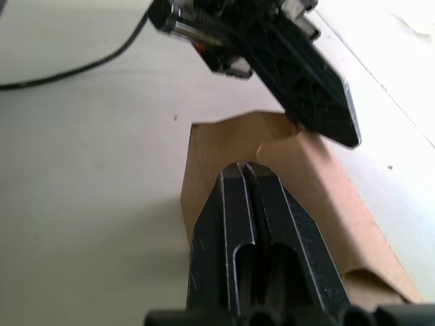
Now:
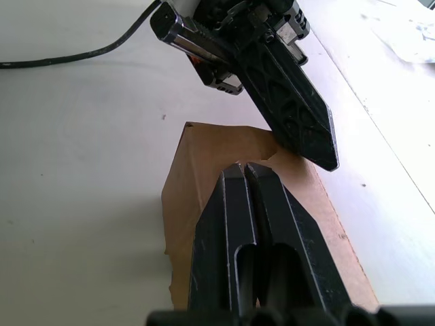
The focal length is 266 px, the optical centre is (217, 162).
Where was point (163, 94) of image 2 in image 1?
[173, 95]
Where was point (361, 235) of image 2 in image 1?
[393, 219]
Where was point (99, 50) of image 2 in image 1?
[107, 58]
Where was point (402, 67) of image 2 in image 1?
[419, 40]
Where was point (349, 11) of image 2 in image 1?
out of view
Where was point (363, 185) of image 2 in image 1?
[390, 168]
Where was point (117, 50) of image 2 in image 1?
[125, 56]
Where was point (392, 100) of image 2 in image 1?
[412, 76]
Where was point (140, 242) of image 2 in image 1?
[164, 244]
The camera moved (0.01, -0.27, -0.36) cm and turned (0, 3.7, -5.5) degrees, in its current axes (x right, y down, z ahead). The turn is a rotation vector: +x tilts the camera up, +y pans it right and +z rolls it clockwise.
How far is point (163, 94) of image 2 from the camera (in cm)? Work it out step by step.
Match in image 1: (173, 95)
Lens distortion: small
Corrected for the turn = (173, 95) rotated by (0, -3.7, 5.5) degrees = (162, 89)
Shift in y = 89 - 94 = -5 px, too small to triangulate
Depth ≈ 23.1 cm
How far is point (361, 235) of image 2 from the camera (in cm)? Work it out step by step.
Match in image 1: (393, 219)
Lens distortion: small
Corrected for the turn = (393, 219) rotated by (0, -3.7, 5.5) degrees = (363, 232)
Shift in y = 232 - 235 = -3 px, too small to triangulate
Depth ≈ 19.2 cm
